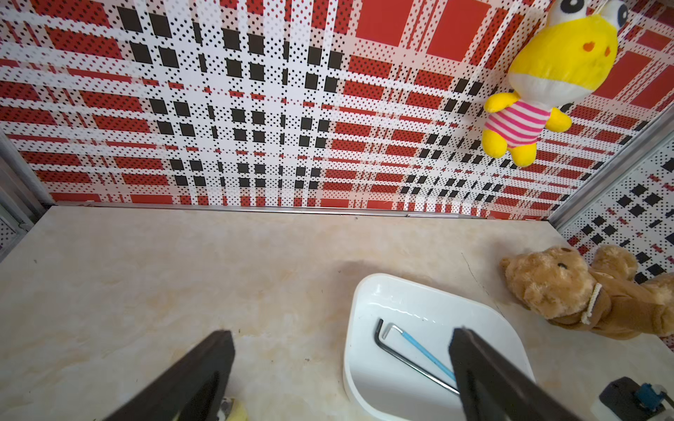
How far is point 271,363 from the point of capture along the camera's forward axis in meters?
0.303

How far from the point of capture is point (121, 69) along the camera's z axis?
1.016 ft

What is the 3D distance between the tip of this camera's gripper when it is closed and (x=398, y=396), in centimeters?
28.8

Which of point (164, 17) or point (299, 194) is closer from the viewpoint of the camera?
point (164, 17)

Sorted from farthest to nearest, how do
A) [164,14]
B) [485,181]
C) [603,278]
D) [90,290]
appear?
[485,181] → [603,278] → [90,290] → [164,14]

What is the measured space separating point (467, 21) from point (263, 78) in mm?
308

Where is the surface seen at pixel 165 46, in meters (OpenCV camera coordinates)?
(-0.222, -0.194, 0.301)

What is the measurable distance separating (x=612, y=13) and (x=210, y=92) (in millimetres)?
547

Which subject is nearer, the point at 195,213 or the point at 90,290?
the point at 90,290

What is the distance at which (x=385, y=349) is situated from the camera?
1.129ft

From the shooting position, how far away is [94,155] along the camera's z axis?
38.2cm

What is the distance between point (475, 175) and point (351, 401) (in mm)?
525

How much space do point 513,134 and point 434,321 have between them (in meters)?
0.317

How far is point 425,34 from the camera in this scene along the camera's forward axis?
1.132ft

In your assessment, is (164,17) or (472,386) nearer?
(472,386)

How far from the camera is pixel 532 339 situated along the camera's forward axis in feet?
1.338

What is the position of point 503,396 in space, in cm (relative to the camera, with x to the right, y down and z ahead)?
(4.8, 5.2, 6.8)

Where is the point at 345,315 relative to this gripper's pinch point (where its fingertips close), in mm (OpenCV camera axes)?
(9, 106, 270)

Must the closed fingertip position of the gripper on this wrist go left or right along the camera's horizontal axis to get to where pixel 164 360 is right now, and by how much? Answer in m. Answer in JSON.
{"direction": "left", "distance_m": 0.210}

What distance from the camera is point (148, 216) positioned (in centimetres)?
41.4

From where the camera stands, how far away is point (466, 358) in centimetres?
8.6

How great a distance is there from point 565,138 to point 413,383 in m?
0.597

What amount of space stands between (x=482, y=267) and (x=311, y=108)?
461 millimetres

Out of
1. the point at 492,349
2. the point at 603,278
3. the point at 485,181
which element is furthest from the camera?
the point at 485,181

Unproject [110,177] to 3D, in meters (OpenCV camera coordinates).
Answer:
(-0.401, -0.050, 0.412)

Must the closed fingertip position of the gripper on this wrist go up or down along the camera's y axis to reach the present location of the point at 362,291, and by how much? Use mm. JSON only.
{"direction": "down", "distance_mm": 64}

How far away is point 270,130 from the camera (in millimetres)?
409
